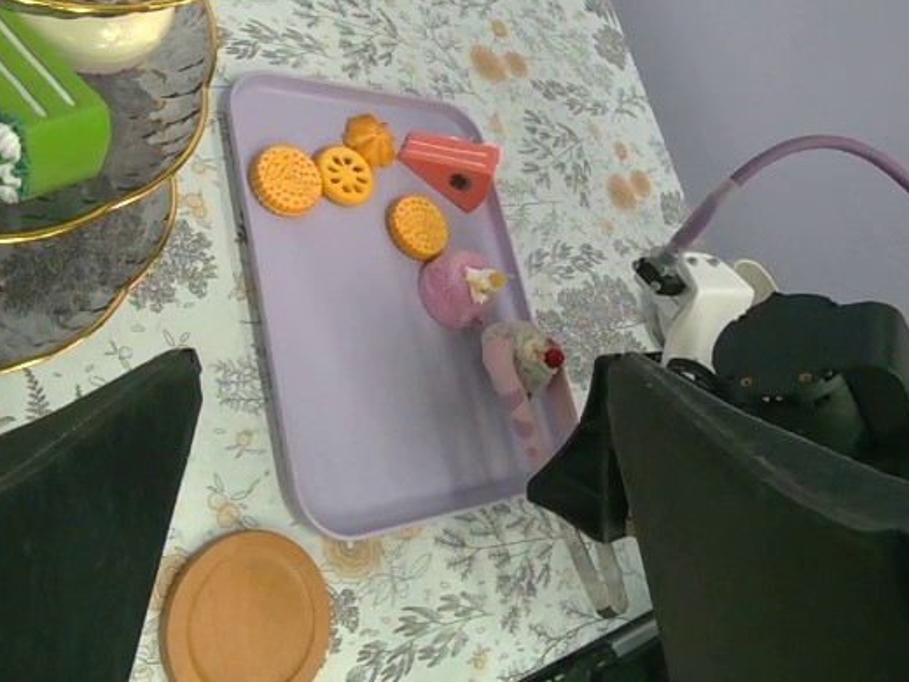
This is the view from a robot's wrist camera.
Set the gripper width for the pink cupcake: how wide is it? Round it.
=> 2 inches
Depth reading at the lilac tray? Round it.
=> 19 inches
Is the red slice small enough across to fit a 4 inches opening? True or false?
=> True
